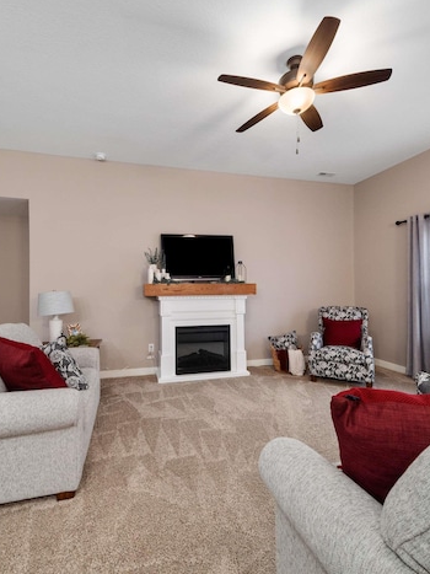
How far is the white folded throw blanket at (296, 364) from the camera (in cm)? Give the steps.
Edge pixels: (296, 348), (297, 376)
True size ≈ 35.6 cm
Size in the image = √((297 − 296)² + (376 − 348)²) = 28 px
Focal length ≈ 310 px
Depth = focal length × true size / size in the image = 310 × 35.6 / 28 = 394.1 cm
